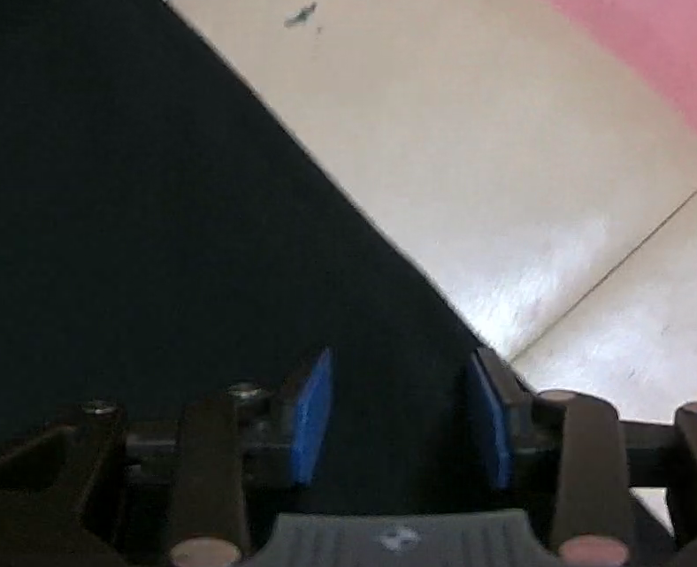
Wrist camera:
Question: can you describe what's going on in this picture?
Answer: a gripper with two open fingers is pointing down at a large, plain black surface that fills much of the left side. to the right there's a shiny cream tiled surface with a dark seam, and a bit of pink shows in the top right corner.

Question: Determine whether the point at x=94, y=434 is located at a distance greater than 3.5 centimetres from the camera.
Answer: Yes.

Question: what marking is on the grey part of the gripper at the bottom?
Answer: a small light and dark checkered logo

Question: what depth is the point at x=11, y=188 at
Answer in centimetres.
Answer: 16.8 centimetres.

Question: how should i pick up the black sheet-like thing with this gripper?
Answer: pinch it gently near its edge and lift slowly so it doesn't slip or snag.

